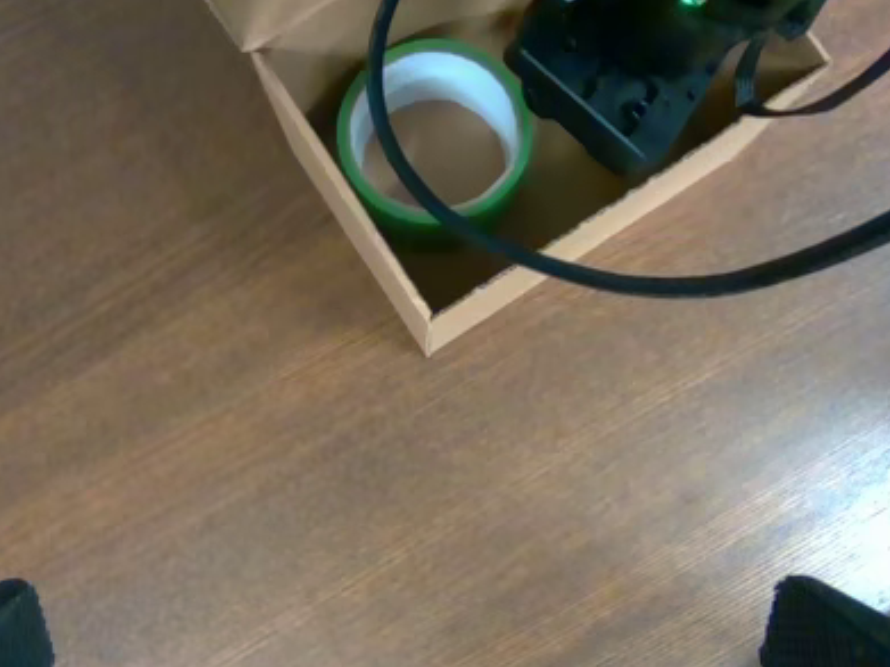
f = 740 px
fingertips to the tape roll along approach axis: 12.9in
sideways alignment to the tape roll: 0.4in right
